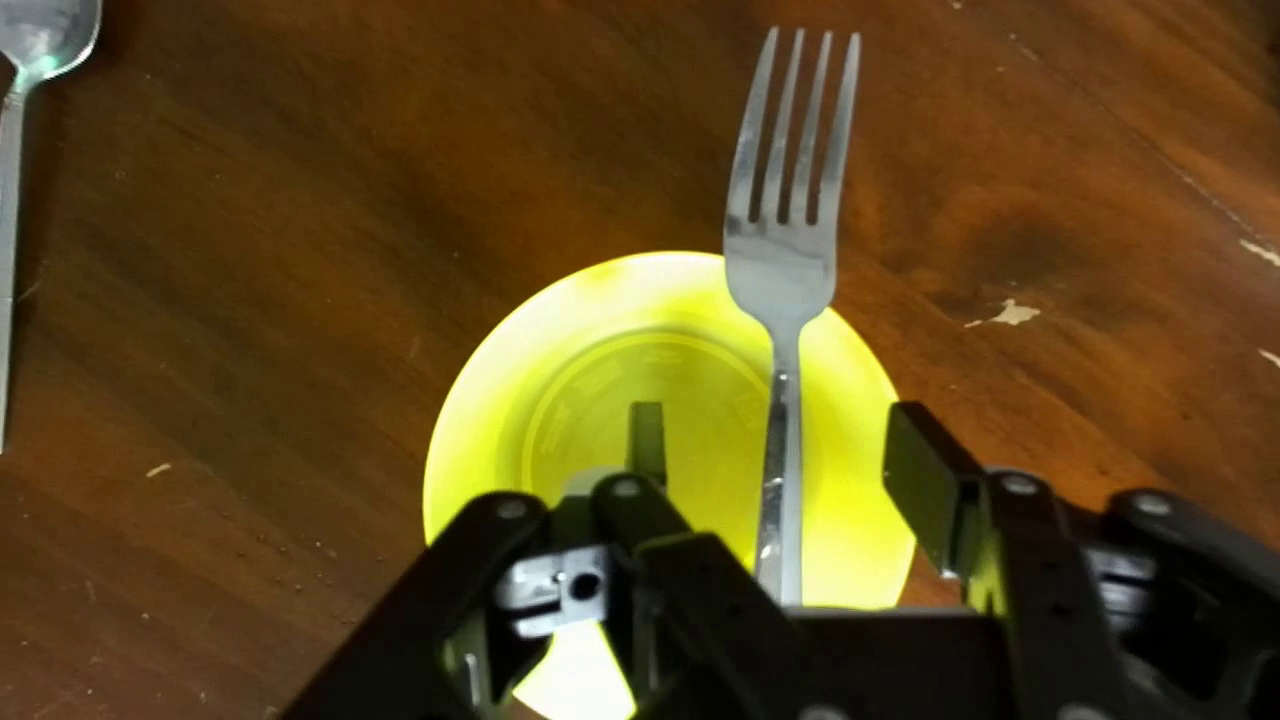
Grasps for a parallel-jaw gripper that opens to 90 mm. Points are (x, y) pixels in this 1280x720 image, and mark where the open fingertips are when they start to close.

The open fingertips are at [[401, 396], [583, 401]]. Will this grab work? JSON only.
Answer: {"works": true}

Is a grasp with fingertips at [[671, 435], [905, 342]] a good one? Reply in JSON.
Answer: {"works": true}

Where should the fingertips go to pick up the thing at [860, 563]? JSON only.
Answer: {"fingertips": [[640, 352], [654, 220]]}

